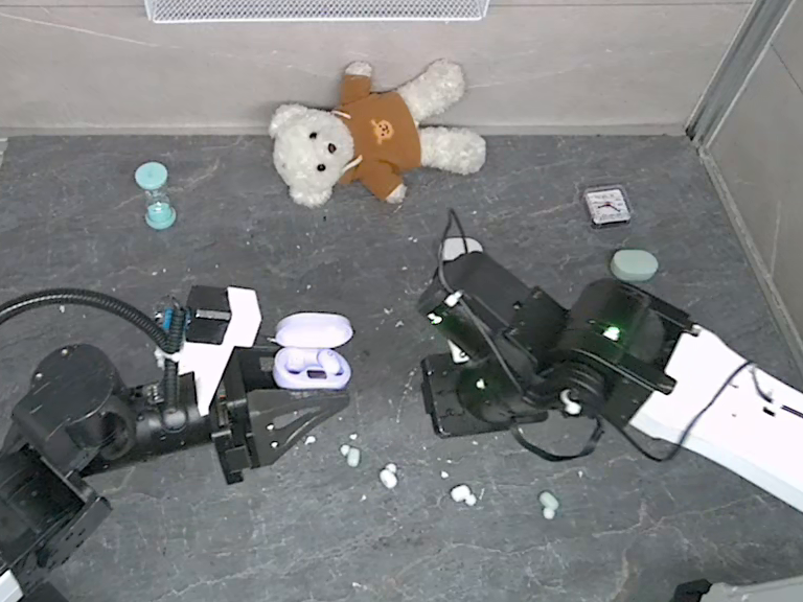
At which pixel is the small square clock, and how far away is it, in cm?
(606, 205), 111.5 cm
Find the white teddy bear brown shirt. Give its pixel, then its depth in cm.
(373, 138), 112.8 cm
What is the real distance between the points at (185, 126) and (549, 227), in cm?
59.8
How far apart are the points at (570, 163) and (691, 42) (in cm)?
25.0
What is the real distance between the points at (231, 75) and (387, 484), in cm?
64.0
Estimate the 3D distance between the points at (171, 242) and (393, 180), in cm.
33.7
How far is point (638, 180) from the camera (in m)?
1.181
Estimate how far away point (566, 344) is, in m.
0.481
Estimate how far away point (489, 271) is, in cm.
53.8
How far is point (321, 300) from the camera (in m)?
1.038
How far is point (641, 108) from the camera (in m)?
1.254
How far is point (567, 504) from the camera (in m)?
0.866
